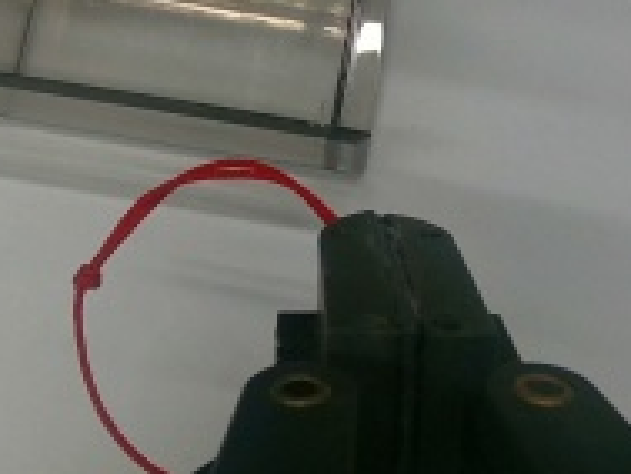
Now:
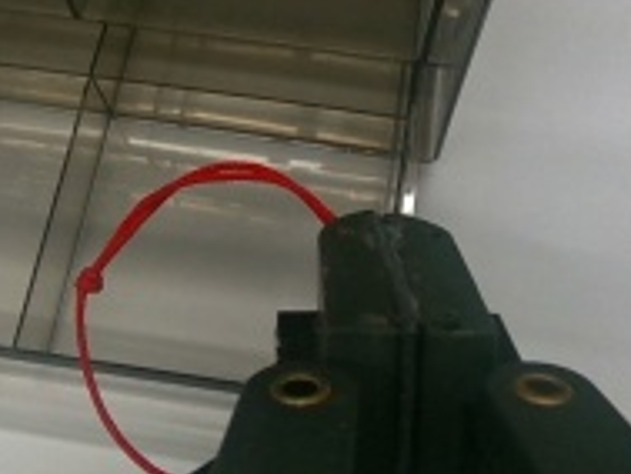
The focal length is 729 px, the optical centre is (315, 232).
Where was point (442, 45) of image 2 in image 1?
out of view
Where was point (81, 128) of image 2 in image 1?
out of view
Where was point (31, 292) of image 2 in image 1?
out of view
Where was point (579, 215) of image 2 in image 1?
out of view
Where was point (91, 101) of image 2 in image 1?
out of view
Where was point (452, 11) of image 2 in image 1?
out of view
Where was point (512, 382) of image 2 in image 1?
on the gripper
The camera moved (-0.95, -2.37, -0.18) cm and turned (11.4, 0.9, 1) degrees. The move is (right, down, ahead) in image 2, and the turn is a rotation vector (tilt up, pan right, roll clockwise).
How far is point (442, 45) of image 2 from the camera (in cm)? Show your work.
In image 1: out of view, so can't triangulate
Depth ~ 13.7 cm
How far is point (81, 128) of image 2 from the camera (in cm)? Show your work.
In image 1: out of view, so can't triangulate
Depth ~ 18.3 cm
